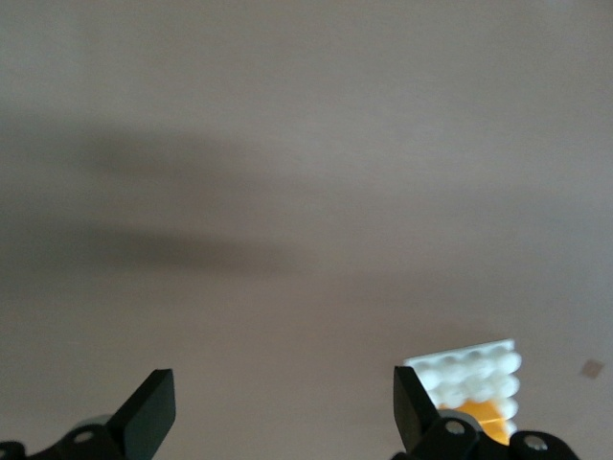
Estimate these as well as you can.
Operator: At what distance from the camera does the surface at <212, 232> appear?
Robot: It's roughly 33.4 cm from the lens.
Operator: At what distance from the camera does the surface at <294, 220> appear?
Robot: It's roughly 34.4 cm from the lens.
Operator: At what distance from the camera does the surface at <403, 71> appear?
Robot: It's roughly 32.7 cm from the lens.
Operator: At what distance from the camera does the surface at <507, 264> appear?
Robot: It's roughly 39.8 cm from the lens.
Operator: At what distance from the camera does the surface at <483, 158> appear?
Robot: It's roughly 36.1 cm from the lens.
